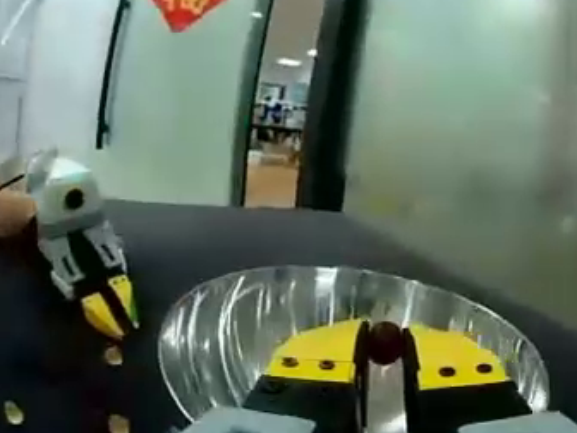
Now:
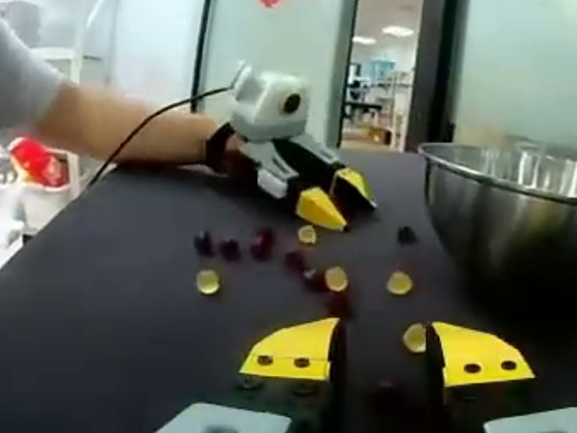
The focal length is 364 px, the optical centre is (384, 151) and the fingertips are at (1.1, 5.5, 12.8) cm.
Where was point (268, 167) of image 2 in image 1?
[57, 268]
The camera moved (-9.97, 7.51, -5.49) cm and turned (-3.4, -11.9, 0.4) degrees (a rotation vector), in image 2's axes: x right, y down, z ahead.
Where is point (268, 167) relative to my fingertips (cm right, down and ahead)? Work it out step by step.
In image 1: (57, 268)
Lens distortion: too large to triangulate
Estimated depth ~ 34.5 cm
Right of the camera ~ -11.3 cm
Down from the camera ~ 1.6 cm
From the fingertips = (right, down, depth) - fingertips = (-11.3, 1.6, 34.5) - (1.1, 5.5, 12.8) = (-12.4, -3.9, 21.7) cm
If I closed now, would that point be between the fingertips? no
